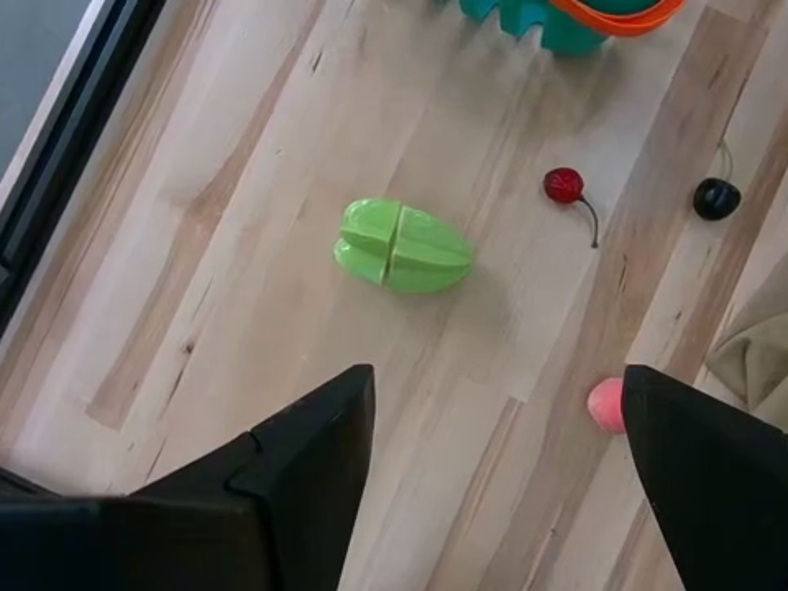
Of the two candidates, the dark ball at pixel column 718, row 197 and the light green ridged fruit at pixel column 401, row 248, the one nearest the TCP is the light green ridged fruit.
The separation between the fingertips and the pink ball at pixel column 606, row 396 measures 8.4 inches.
Counting only the direction the gripper points, the red cherry at pixel column 562, row 183 is ahead of the jaw tips by 8.8 inches.
